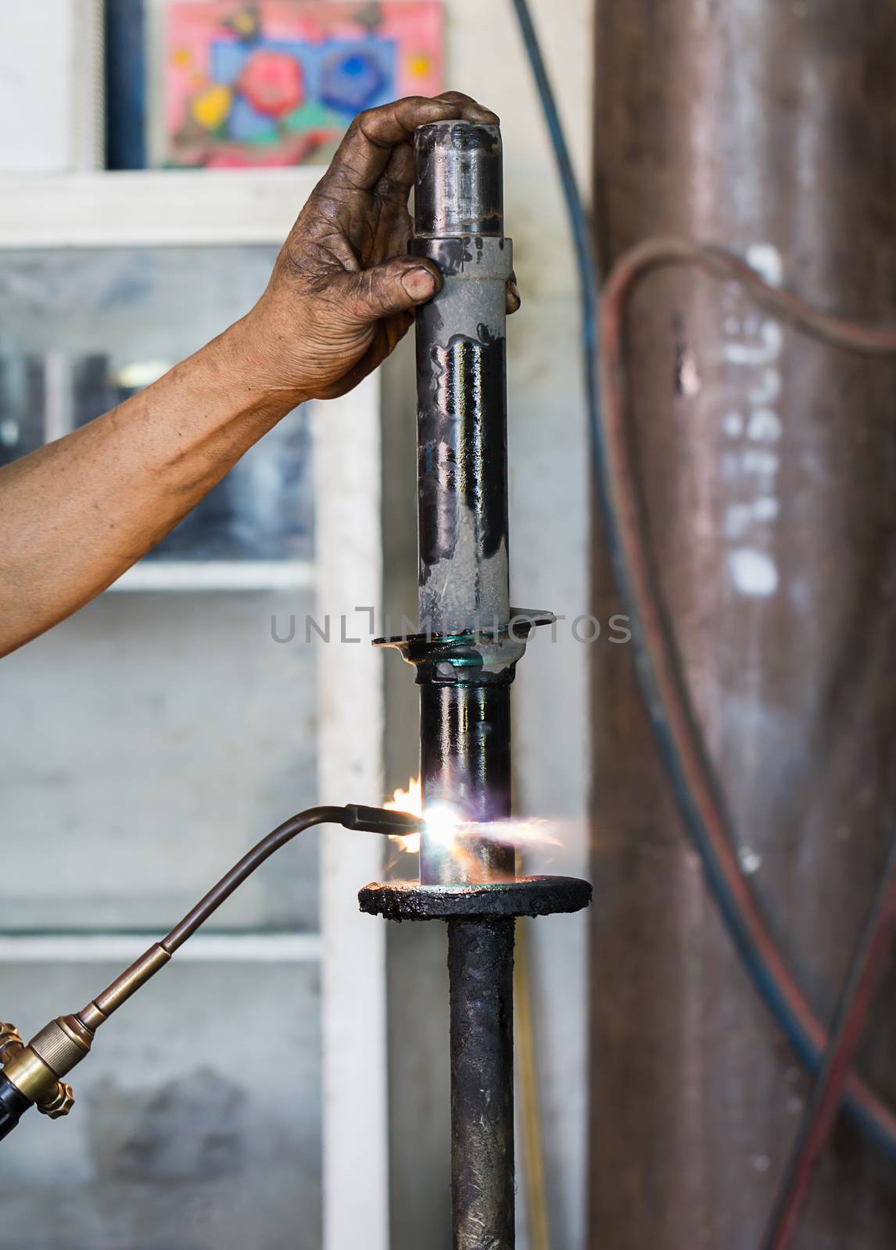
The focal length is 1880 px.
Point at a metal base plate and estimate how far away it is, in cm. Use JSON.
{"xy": [476, 899], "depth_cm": 97.7}
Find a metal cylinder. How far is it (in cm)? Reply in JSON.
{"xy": [462, 485], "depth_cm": 100.7}
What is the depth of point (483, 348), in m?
1.008
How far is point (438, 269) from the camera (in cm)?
101.3
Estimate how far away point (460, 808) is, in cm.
100.8
